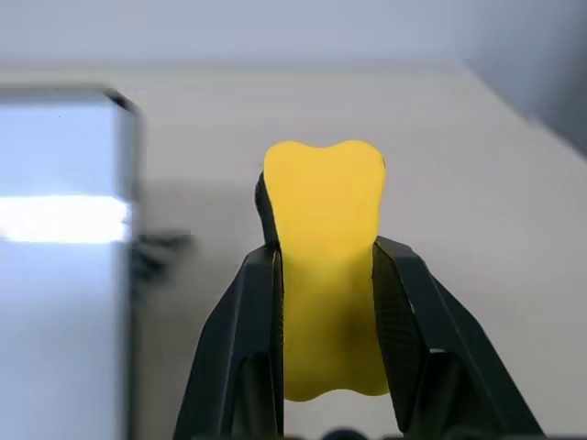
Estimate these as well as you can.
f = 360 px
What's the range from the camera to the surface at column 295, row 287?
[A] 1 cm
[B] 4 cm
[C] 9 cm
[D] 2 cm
C
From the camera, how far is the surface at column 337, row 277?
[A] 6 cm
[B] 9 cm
B
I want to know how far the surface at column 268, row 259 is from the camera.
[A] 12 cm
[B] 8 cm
B
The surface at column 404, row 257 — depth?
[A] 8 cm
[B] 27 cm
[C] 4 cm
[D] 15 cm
A
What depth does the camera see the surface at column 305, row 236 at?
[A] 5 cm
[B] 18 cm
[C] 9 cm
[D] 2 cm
C
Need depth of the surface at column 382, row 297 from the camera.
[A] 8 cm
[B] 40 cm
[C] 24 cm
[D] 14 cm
A
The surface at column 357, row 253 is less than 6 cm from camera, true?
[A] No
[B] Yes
A
